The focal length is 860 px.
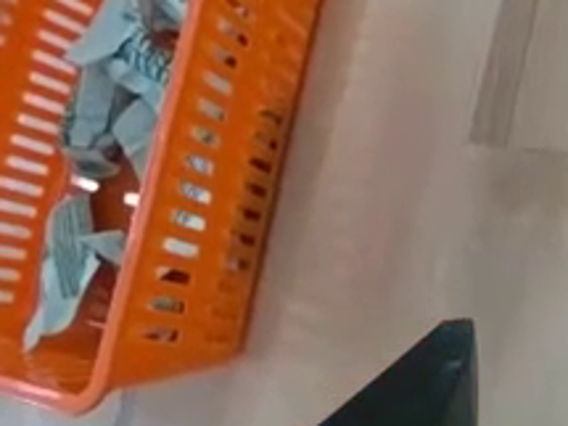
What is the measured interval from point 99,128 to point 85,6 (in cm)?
5.4

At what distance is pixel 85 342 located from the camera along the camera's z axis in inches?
10.17

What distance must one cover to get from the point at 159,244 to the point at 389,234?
0.059 metres

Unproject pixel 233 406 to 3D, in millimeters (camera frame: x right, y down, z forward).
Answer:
(-12, 54, 249)

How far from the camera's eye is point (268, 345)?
0.247 m

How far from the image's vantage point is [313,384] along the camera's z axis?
0.235 meters

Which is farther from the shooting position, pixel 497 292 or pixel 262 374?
pixel 262 374

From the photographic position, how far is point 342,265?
239mm

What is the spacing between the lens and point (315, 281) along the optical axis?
0.796 feet

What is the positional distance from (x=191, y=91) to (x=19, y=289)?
0.379 ft

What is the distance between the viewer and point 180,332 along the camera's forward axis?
226mm

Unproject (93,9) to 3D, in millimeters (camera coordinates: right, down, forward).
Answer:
(-61, -68, 312)

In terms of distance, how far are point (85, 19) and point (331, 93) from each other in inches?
3.96

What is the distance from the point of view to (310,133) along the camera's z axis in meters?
0.256

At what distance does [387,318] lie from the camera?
0.226 metres

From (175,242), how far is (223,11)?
0.190 feet

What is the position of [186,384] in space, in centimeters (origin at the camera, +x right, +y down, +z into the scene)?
(-2.6, 4.9, 26.1)

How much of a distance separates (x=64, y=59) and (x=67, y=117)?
0.059ft

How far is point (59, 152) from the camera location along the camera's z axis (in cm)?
30.6
